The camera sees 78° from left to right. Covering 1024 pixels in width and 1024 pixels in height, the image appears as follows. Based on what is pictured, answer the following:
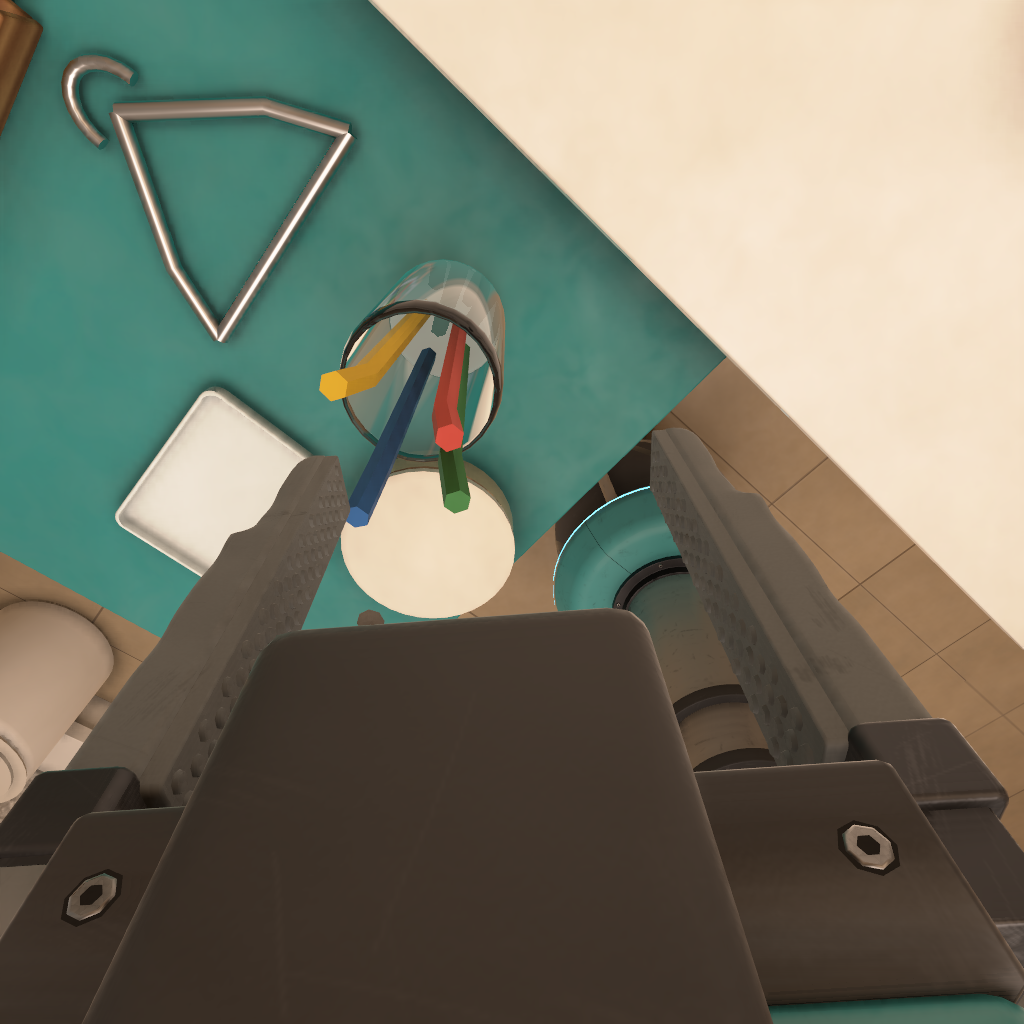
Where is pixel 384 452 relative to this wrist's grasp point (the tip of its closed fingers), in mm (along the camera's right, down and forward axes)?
(-47, -13, 86)

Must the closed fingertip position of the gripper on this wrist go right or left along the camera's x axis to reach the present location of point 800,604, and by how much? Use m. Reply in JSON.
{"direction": "right", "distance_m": 0.048}

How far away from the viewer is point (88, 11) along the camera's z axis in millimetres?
332

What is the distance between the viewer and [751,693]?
0.102 m

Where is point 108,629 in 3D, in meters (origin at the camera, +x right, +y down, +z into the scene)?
(-0.956, 0.278, 1.501)

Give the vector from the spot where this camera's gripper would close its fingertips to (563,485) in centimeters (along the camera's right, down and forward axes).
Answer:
(4.2, -0.9, 29.9)

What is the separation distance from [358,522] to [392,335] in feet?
0.307

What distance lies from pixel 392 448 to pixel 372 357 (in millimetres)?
39

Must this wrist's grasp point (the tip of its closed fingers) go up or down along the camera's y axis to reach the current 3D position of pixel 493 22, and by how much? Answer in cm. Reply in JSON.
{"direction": "up", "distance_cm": 19.8}

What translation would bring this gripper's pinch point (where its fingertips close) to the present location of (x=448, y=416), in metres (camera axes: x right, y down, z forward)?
(-0.018, -0.022, 0.050)

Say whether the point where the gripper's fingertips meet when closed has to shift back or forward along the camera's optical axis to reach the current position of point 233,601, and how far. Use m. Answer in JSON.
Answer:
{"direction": "back", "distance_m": 0.059}

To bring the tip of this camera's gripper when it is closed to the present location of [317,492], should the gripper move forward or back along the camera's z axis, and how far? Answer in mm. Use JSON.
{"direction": "back", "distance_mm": 22}

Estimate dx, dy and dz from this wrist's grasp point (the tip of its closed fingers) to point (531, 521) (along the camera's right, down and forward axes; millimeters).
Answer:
(19, 18, 314)

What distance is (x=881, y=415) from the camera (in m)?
0.357

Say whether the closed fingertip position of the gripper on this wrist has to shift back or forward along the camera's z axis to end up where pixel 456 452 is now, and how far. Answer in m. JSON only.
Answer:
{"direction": "forward", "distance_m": 0.078}

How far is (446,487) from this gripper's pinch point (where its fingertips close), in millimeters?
60

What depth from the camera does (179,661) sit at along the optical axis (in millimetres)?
97

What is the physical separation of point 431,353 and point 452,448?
17.6 cm

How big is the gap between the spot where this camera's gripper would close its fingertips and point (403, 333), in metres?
0.147

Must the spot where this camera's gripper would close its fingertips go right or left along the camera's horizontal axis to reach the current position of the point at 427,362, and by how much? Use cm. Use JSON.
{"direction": "left", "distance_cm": 4.4}
